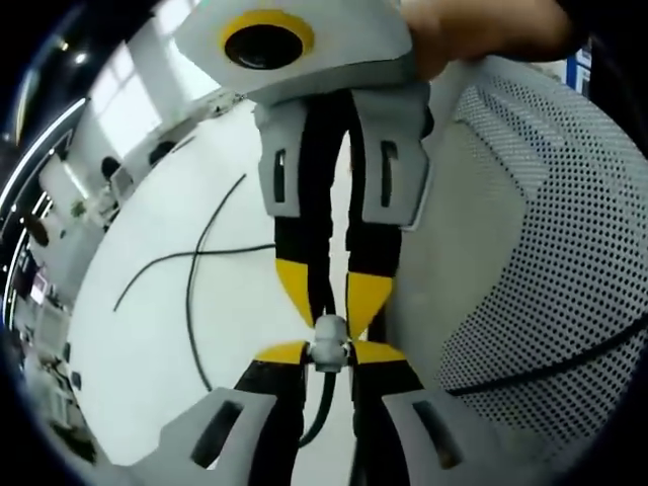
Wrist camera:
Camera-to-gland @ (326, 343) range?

10.8 centimeters

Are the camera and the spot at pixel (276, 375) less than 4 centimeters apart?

No

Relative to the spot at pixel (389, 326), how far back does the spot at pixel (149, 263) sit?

15.6 centimeters

